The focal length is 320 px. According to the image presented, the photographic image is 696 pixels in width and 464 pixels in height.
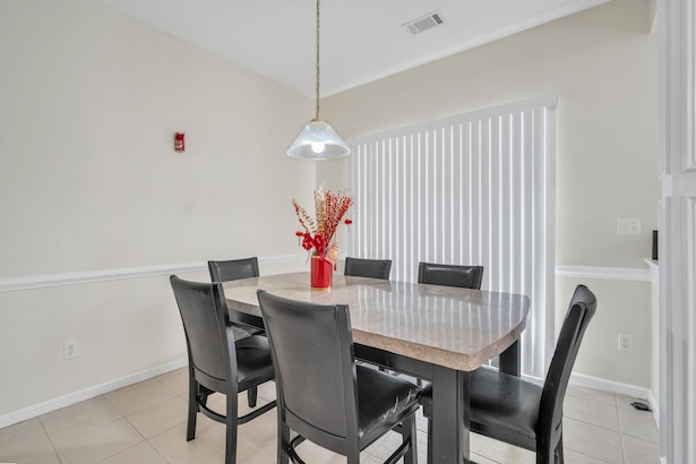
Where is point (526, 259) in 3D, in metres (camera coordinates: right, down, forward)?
(1.47, 0.23, 2.68)

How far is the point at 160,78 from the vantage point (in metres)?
2.77

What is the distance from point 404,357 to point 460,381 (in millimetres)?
213

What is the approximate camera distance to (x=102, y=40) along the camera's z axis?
95.6 inches

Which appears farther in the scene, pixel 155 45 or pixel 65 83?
pixel 155 45

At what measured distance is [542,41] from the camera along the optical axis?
2665 mm

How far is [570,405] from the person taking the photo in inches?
88.3

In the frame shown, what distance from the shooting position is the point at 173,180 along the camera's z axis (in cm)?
286

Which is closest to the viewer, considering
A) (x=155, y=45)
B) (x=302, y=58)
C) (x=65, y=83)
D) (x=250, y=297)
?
(x=250, y=297)

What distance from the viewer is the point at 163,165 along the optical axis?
2.79m

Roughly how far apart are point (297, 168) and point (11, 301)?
2.80 m

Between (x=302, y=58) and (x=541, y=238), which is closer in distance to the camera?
(x=541, y=238)

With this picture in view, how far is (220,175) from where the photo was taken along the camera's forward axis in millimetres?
3224

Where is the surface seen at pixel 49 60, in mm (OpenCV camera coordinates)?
(-2027, -1163, 2185)

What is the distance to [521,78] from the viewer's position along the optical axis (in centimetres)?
276

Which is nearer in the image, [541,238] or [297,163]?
[541,238]

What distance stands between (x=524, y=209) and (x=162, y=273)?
310cm

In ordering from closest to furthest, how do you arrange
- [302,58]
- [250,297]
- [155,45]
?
[250,297] → [155,45] → [302,58]

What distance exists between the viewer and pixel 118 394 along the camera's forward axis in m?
2.40

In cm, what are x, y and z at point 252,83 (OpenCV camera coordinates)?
(-103, -162, 352)

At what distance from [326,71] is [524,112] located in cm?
203

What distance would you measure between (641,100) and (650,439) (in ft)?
7.15

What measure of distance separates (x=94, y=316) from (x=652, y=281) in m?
3.94
